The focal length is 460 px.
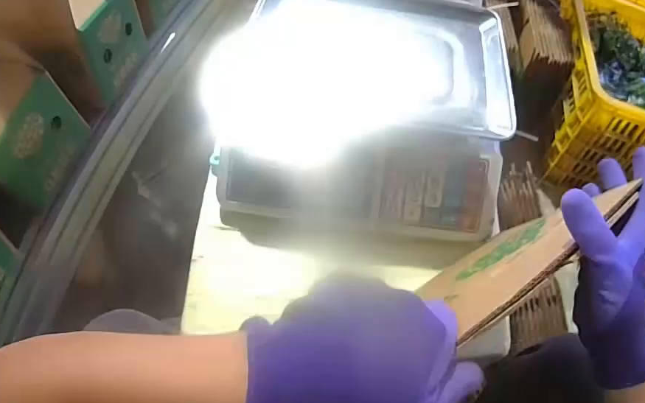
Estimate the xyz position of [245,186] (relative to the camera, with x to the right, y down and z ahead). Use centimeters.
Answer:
(-8.8, -1.6, 51.5)

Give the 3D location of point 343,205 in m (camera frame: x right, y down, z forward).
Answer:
(0.024, 0.005, 0.501)

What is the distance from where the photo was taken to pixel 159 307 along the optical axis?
83.0 centimetres

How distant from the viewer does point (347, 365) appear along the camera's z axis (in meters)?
0.18

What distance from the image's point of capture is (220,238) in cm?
51.4

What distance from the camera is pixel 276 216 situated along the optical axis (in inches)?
20.01

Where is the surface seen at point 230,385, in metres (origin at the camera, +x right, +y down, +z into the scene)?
(-0.043, 0.082, 0.188)

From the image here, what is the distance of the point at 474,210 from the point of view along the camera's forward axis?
0.49m

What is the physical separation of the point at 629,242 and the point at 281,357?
236 millimetres

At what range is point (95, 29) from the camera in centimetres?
47.1

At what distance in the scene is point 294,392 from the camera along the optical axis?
173 millimetres

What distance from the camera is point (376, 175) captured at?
1.631 ft

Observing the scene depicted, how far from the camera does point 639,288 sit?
24.2 centimetres
